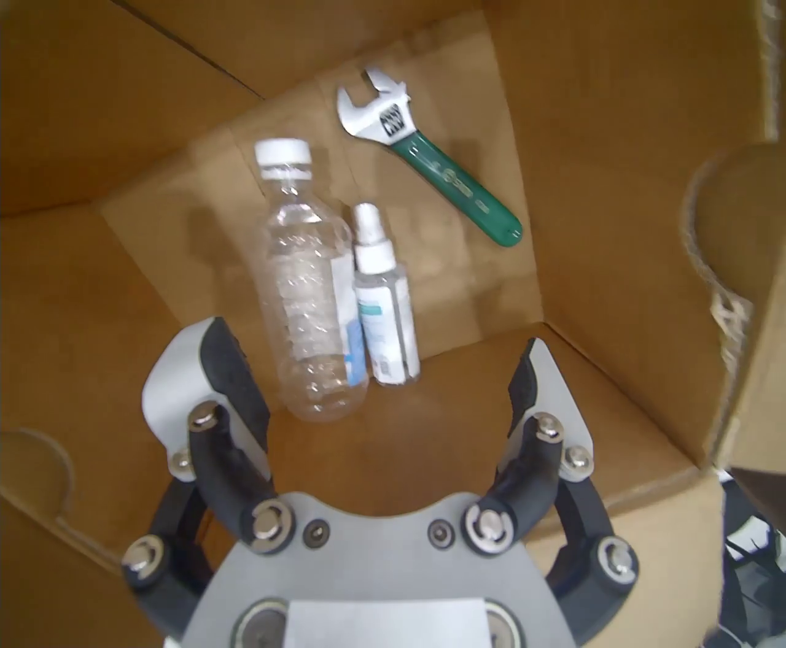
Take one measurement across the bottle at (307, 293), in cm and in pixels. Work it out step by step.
True size ~ 19.3 cm
Endpoints: (289, 138), (322, 421)
Size in pixels = sqrt((322 - 289)**2 + (421 - 138)**2) = 285 px
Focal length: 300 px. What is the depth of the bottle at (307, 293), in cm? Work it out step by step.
Depth = focal length * true size / size in pixels = 300 * 19.3 / 285 = 20.3 cm
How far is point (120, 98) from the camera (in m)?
0.110
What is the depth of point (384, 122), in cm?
17.7
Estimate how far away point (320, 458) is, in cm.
21.0
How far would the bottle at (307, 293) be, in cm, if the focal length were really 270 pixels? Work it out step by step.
Depth = focal length * true size / size in pixels = 270 * 19.3 / 285 = 18.3 cm
